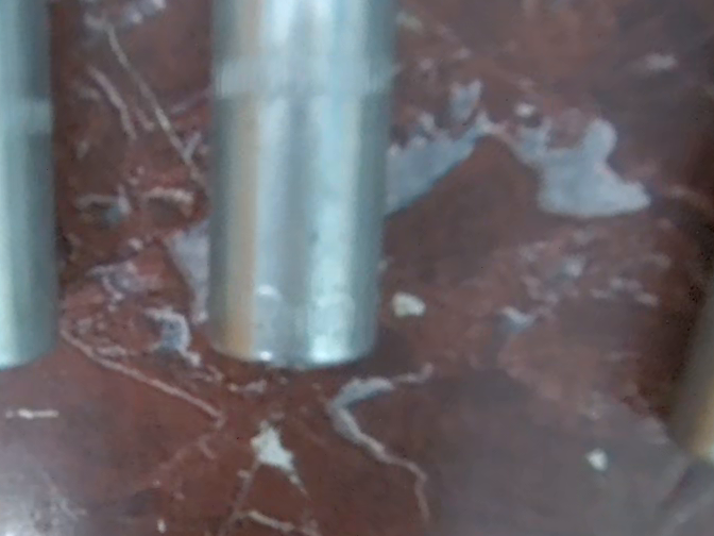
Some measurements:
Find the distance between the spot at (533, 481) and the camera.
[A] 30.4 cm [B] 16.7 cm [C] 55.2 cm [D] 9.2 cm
[D]
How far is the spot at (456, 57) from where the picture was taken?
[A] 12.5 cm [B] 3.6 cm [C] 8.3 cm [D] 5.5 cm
[C]
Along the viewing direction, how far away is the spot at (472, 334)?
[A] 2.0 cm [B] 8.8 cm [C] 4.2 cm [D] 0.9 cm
[B]
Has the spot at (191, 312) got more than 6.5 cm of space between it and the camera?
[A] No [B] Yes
[B]
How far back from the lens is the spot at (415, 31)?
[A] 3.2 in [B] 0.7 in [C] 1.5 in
[A]
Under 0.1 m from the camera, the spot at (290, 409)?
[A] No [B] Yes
[B]
